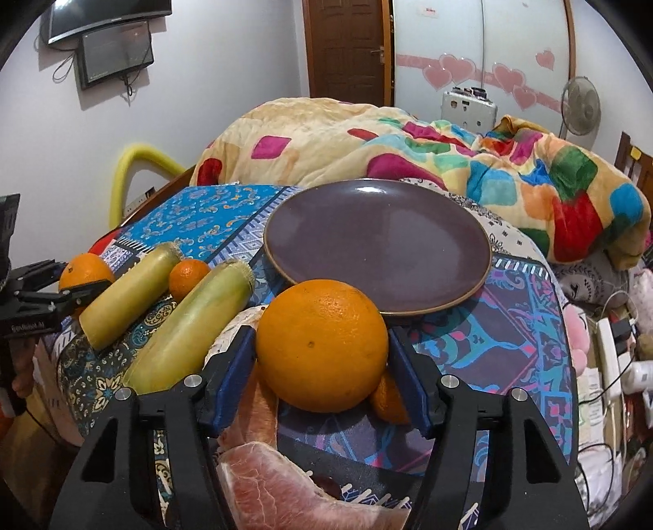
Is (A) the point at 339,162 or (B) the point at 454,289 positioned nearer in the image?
(B) the point at 454,289

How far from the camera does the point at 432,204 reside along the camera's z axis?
24.3 cm

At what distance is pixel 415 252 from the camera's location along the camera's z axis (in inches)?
7.97

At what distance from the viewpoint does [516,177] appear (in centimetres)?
40.9

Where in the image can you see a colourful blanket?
(408, 151)

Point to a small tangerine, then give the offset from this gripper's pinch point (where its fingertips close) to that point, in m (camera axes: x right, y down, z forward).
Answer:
(189, 277), offset (-0.092, -0.031, 0.032)

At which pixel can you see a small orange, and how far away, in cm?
(390, 398), 10.2 cm

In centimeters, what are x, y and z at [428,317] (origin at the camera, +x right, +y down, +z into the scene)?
(7.5, 3.2, 16.0)

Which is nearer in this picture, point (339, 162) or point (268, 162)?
point (339, 162)

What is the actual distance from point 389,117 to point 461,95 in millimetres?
934

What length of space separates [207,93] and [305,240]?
1665mm

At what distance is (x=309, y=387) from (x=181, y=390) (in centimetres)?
5.0

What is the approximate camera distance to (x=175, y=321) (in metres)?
0.125

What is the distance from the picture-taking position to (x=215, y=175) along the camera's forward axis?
0.637 metres

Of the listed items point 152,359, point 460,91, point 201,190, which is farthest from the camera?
point 460,91

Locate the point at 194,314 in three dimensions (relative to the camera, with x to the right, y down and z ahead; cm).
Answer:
(-7.1, 2.5, 13.0)

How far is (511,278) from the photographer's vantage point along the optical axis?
0.575ft

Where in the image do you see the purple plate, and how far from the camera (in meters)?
[378,241], 0.217 meters

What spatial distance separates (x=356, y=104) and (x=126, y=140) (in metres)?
1.093

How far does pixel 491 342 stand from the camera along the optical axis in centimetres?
13.8

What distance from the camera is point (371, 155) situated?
0.421 meters
